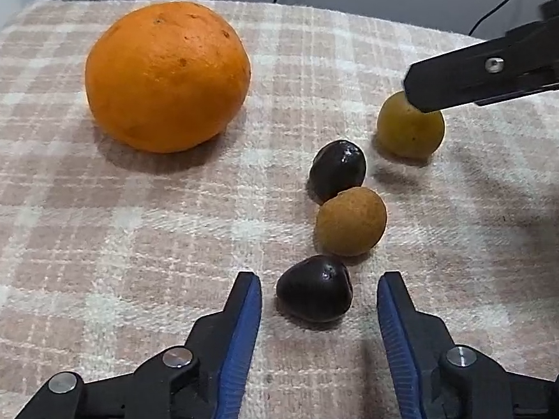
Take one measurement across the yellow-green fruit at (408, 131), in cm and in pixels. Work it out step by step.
Actual size ≈ 3.3 cm
Endpoints: (378, 114), (438, 148)
Apparent size = sqrt((438 - 378)^2 + (148 - 114)^2) = 69 px
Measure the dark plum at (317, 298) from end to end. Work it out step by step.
Actual size ≈ 2.3 cm
Endpoints: (302, 260), (327, 324)
Apparent size = sqrt((327 - 302)^2 + (324 - 260)^2) = 69 px
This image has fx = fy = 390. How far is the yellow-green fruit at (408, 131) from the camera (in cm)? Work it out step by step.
Distance = focal length * actual size / apparent size = 390 * 3.3 / 69 = 18.7 cm
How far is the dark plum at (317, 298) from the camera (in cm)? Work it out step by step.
Distance = focal length * actual size / apparent size = 390 * 2.3 / 69 = 13.0 cm
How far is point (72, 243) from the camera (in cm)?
12.7
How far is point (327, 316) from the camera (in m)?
0.12
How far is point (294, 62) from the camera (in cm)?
22.3
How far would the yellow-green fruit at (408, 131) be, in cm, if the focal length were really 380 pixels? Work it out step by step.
Distance = focal length * actual size / apparent size = 380 * 3.3 / 69 = 18.2 cm
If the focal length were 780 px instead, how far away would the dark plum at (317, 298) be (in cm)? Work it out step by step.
Distance = focal length * actual size / apparent size = 780 * 2.3 / 69 = 26.0 cm
